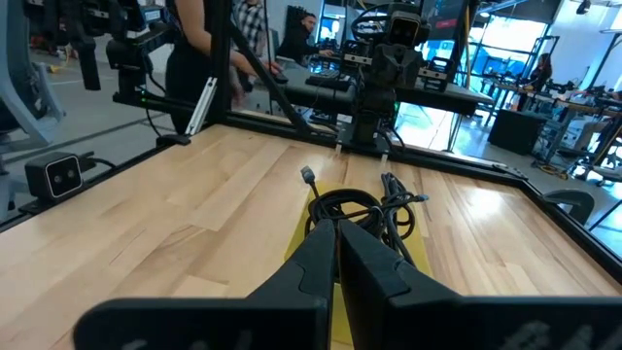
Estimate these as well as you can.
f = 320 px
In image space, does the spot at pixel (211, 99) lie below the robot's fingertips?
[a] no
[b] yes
a

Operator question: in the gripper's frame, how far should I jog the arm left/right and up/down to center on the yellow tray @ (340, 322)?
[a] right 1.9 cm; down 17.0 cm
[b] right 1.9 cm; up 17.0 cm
a

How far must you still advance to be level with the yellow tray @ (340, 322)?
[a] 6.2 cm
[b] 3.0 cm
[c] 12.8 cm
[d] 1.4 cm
c

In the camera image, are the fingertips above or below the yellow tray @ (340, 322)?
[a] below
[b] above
b

